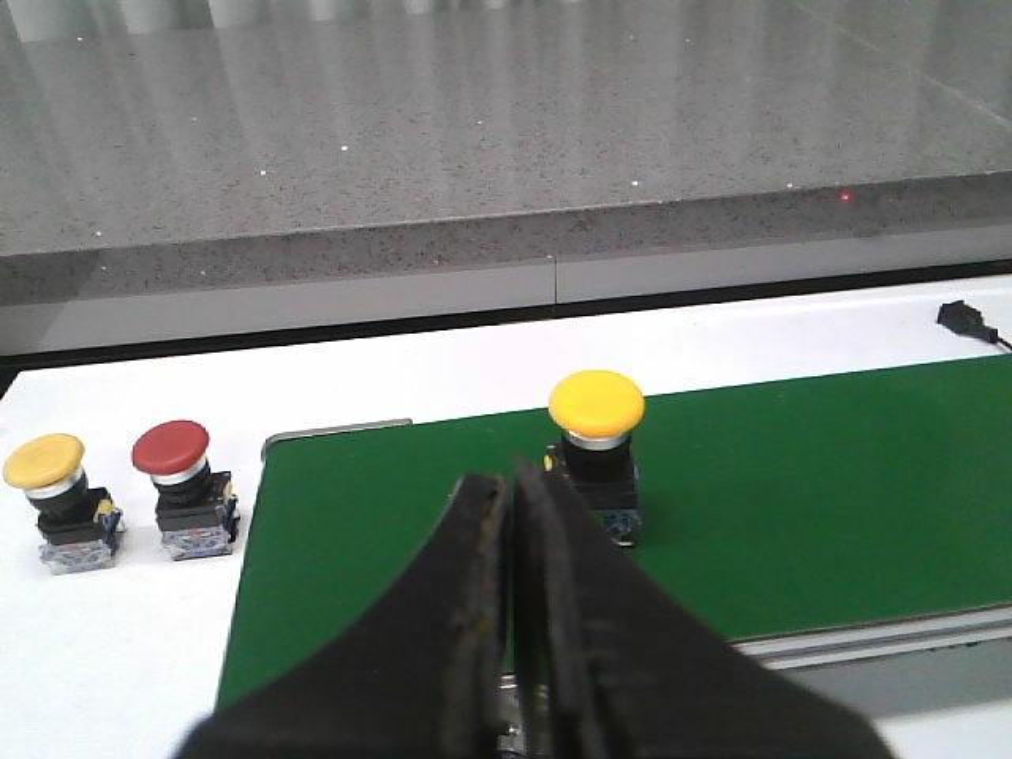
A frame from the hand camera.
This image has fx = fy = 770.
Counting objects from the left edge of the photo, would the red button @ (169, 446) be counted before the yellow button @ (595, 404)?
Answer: Yes.
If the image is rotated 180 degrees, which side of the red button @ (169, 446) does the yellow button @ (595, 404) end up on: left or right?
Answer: Left.
